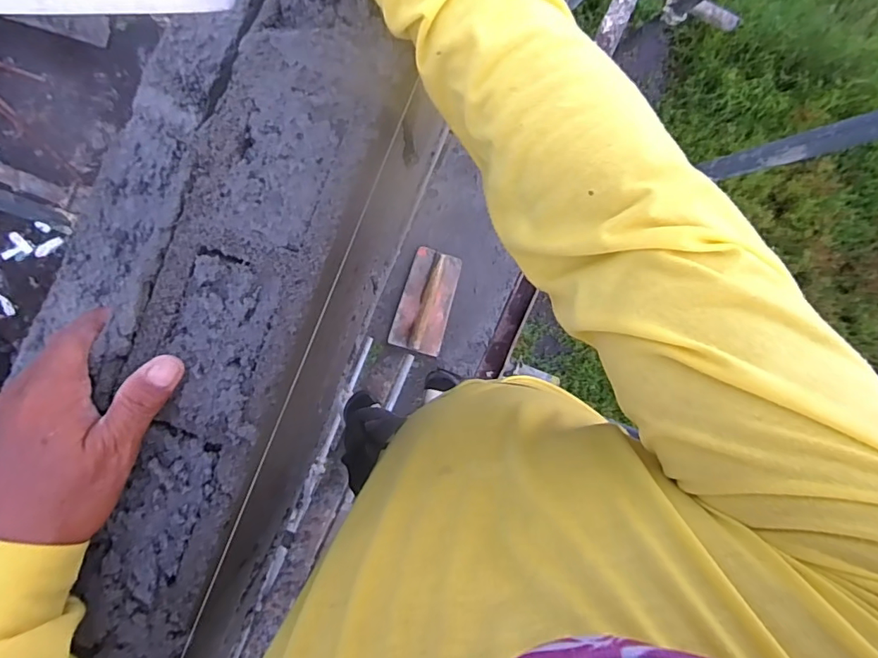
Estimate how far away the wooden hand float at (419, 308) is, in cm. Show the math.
Opposite edges: (444, 253), (411, 352)
True size: about 30.3 cm
Size in pixels = sqrt((444 - 411)^2 + (352 - 253)^2) = 104 px
Focal length: about 480 px
Depth = focal length * true size / size in pixels = 480 * 30.3 / 104 = 139.8 cm
